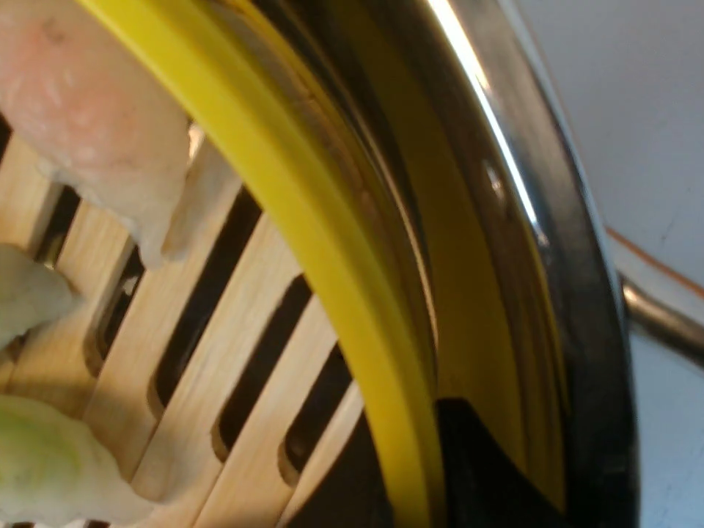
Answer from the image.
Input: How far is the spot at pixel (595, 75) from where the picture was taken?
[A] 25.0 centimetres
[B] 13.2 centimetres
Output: [B]
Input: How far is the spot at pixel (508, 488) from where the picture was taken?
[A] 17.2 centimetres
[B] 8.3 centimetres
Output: [B]
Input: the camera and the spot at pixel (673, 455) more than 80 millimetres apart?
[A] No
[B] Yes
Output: [B]
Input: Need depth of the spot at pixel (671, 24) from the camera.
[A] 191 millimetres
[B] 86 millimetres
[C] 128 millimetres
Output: [C]
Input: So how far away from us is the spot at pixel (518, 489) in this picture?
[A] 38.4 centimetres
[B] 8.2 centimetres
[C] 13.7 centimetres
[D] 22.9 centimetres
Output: [B]
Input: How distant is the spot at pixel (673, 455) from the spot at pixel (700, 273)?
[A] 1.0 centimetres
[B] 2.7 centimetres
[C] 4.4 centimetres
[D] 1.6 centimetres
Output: [C]
